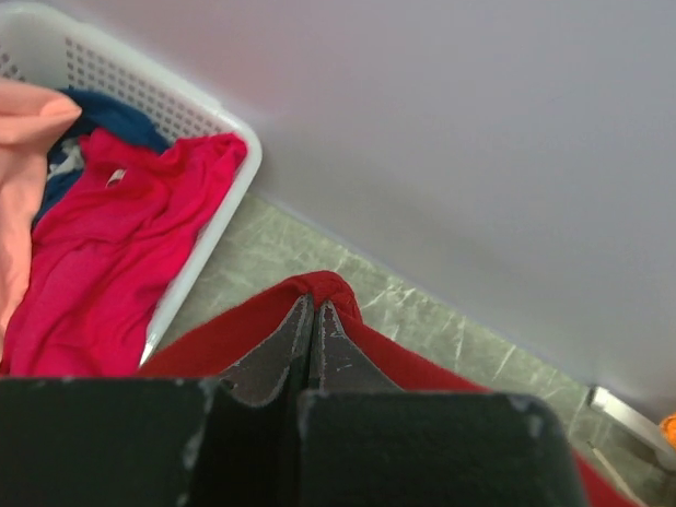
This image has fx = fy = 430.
How much farther from the camera is the surface at (244, 270) than the surface at (499, 462)?

0.464 metres.

Tell me which of the surface at (583, 121) and the surface at (309, 195) is more distant from the lens.

The surface at (309, 195).

the depth at the surface at (549, 139)?

0.299 metres.

Pick the farther one: the surface at (533, 55) or the surface at (197, 316).

The surface at (197, 316).

